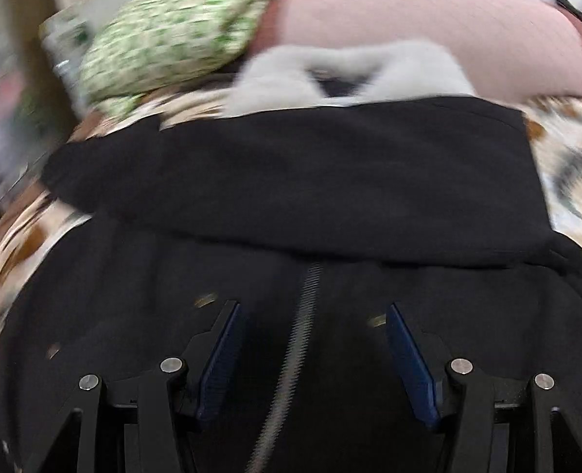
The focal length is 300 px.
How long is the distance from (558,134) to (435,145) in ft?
0.929

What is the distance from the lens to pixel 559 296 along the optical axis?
0.120 metres

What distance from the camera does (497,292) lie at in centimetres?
14.3

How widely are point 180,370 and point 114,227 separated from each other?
23.1 centimetres

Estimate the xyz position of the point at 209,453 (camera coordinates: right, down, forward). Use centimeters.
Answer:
(-4.3, 10.9, 11.7)

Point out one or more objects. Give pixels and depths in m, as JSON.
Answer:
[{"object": "pink headboard", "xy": [417, 23], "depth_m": 0.386}, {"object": "dark coat", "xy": [319, 194], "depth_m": 0.216}]

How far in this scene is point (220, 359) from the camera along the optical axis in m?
0.087

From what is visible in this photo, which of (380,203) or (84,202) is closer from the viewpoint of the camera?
(380,203)

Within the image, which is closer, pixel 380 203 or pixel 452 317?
pixel 452 317

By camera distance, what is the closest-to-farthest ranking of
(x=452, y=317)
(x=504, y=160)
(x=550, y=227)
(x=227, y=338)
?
(x=227, y=338) → (x=452, y=317) → (x=550, y=227) → (x=504, y=160)

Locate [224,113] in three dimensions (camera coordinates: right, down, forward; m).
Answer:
(-0.089, -0.159, 0.359)

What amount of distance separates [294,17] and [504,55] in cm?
40.1

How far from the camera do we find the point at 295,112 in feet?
0.857

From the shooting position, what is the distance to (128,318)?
0.174m

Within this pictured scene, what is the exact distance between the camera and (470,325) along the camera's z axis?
0.133 m

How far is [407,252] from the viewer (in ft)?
0.606

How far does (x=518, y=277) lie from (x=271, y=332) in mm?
159

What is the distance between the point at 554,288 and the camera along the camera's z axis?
0.127 metres
